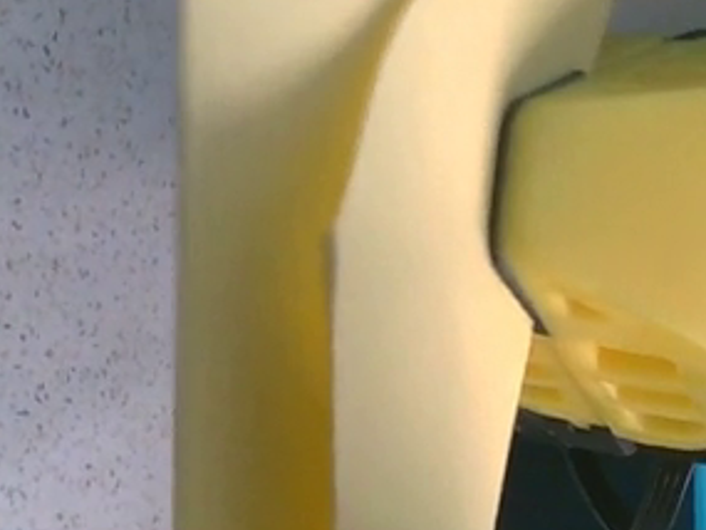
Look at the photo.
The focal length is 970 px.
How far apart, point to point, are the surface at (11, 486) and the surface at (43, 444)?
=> 1.9 centimetres.
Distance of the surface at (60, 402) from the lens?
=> 31.1 centimetres.
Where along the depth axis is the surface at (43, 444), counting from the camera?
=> 30.0 centimetres.
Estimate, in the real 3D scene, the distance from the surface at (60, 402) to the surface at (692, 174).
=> 25.7 centimetres.
